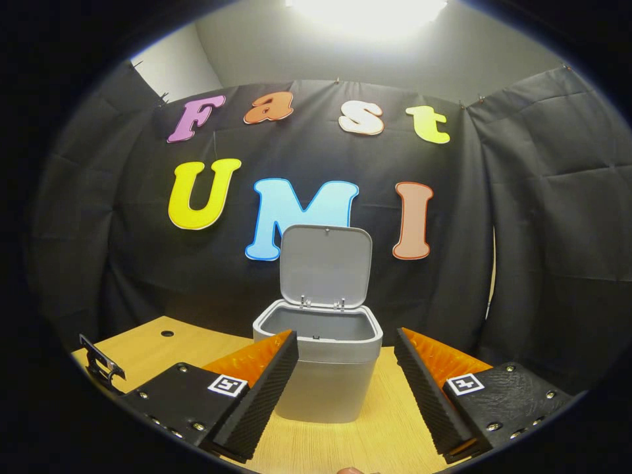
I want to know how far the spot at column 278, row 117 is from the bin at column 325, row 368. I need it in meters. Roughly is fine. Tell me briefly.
roughly 0.96 meters
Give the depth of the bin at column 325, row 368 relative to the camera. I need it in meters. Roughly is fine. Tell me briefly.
Roughly 0.27 meters.
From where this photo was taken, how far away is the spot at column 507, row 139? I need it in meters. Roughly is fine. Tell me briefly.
Close to 0.50 meters.
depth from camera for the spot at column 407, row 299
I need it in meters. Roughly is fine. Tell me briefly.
Depth: 0.70 meters.
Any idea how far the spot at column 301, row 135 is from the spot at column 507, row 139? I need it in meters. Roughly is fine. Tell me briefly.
Estimated: 0.87 meters.
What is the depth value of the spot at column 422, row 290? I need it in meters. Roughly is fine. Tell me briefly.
Looks like 0.70 meters.
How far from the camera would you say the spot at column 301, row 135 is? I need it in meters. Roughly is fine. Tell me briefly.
Roughly 0.73 meters from the viewpoint.
